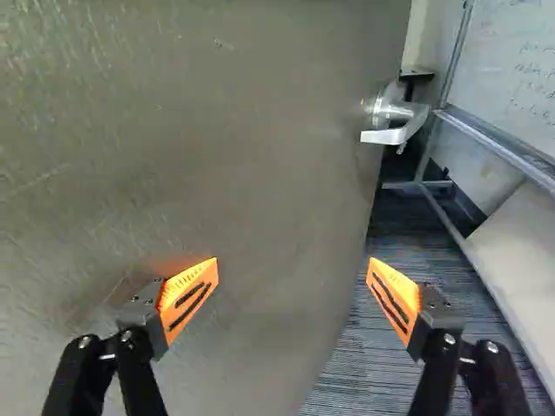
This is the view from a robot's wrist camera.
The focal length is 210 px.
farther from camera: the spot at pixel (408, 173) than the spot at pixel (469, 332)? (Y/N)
Y
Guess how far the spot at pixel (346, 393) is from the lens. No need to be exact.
83 centimeters
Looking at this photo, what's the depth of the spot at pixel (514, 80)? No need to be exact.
82 centimeters
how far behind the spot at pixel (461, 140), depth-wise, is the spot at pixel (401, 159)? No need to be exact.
72 centimeters
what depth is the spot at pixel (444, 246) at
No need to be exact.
132 centimeters
